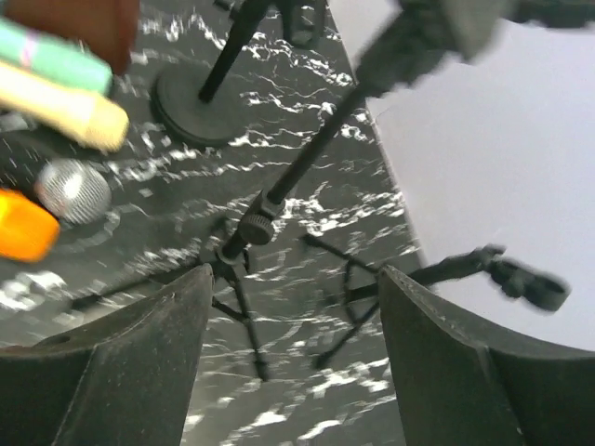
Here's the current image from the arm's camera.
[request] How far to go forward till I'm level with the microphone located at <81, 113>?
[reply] About 204 millimetres.
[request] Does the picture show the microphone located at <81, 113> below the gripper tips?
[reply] No.
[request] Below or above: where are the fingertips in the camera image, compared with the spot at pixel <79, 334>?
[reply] Above.
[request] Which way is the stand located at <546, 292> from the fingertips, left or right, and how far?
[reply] Right 199 millimetres.
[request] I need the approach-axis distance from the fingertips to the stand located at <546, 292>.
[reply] About 66 millimetres.
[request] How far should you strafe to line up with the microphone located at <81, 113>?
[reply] Left 192 millimetres.
